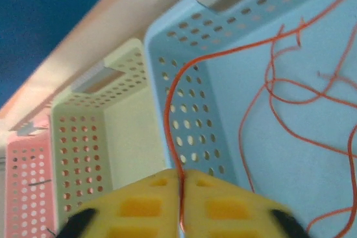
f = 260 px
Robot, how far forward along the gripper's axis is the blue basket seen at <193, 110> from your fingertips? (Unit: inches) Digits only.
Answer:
5.4
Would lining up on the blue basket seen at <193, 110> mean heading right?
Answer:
yes
